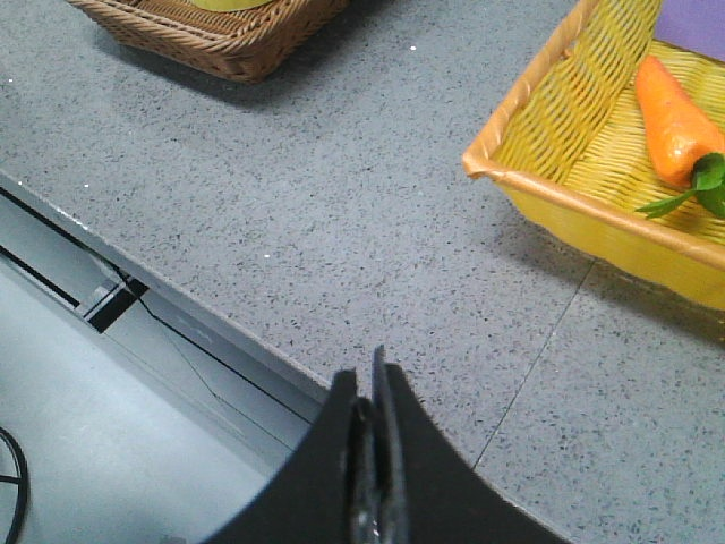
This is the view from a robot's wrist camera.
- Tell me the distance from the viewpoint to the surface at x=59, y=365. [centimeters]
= 128.8
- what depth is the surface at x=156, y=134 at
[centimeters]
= 45.3
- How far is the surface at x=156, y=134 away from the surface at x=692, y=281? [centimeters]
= 38.8
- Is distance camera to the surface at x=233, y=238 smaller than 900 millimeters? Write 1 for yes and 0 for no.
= 1
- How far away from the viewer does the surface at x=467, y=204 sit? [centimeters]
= 37.9
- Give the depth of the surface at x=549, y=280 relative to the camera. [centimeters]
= 33.7
